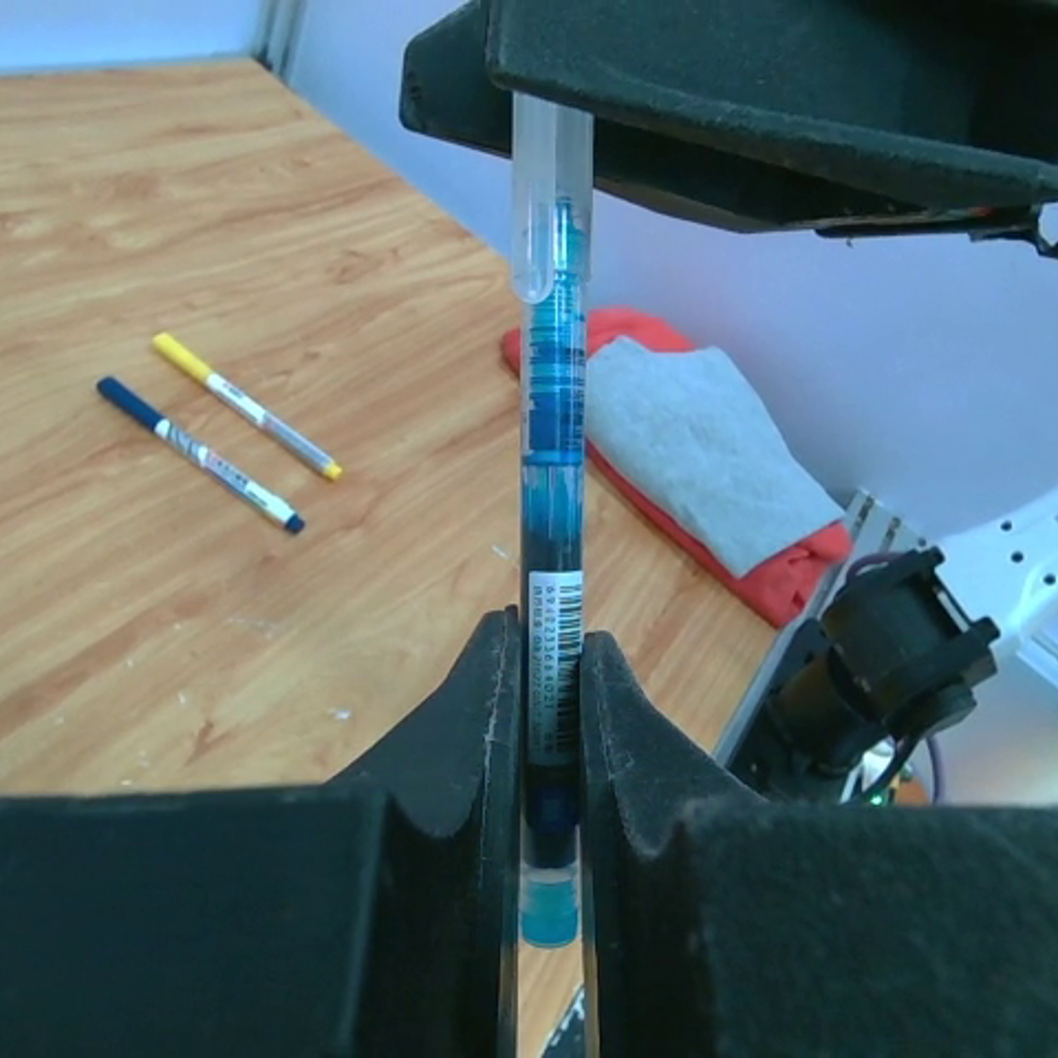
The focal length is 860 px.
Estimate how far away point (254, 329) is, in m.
0.579
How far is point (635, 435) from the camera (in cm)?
62.3
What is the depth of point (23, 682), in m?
0.371
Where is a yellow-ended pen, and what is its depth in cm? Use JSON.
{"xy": [164, 342], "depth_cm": 52.4}
